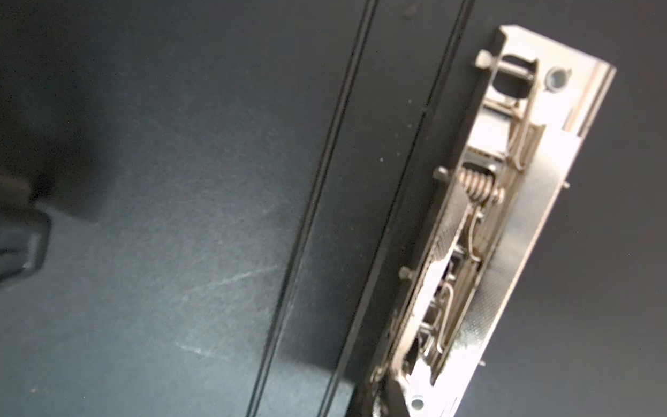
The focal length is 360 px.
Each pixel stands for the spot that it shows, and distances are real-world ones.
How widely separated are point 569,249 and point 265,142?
81mm

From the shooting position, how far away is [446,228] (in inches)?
3.16

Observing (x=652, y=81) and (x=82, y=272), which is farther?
(x=82, y=272)

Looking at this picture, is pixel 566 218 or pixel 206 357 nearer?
pixel 566 218

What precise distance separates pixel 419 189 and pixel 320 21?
0.042 meters

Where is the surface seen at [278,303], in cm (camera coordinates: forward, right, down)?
(9.8, -1.4, 2.3)

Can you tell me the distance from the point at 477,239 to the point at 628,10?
0.058m

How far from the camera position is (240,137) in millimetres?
87

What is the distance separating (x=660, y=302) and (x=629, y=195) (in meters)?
0.032

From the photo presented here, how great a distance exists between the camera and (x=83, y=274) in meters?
0.101

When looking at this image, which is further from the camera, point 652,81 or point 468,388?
point 468,388

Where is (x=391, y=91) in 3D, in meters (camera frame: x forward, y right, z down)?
(0.081, 0.013, -0.025)

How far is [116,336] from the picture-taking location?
0.105 metres

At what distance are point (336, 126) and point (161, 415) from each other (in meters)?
0.093

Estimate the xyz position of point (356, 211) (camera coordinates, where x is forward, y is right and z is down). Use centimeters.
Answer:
(8.9, 0.6, 0.1)

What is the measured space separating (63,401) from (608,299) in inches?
6.07

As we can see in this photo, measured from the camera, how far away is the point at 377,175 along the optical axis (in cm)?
8.6

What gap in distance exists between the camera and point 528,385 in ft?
0.325

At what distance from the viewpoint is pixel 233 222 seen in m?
0.093

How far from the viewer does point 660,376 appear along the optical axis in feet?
0.310

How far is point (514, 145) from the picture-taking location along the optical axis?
0.256ft
